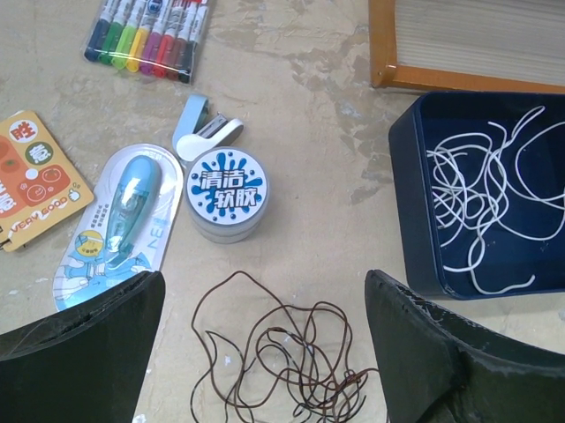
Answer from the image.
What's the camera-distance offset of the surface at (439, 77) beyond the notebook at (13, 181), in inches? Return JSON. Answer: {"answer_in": 3}
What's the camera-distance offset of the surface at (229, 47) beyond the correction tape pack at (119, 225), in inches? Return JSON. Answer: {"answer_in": 3}
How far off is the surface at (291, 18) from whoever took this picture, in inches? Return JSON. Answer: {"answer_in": 16}
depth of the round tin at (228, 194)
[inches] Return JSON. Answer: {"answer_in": 11}
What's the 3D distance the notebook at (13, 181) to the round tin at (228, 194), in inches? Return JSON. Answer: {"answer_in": 7}
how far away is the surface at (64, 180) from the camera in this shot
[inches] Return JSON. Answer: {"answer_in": 13}
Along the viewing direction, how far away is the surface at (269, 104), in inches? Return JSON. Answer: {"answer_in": 15}
